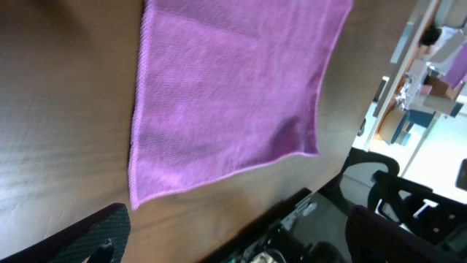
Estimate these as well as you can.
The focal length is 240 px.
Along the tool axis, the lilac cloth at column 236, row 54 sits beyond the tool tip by 17.0 cm.
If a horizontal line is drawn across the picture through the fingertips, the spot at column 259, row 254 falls below it.
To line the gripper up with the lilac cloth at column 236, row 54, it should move 0.1 cm to the right and 3.8 cm up.
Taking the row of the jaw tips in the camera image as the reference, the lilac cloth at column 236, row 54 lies above it.
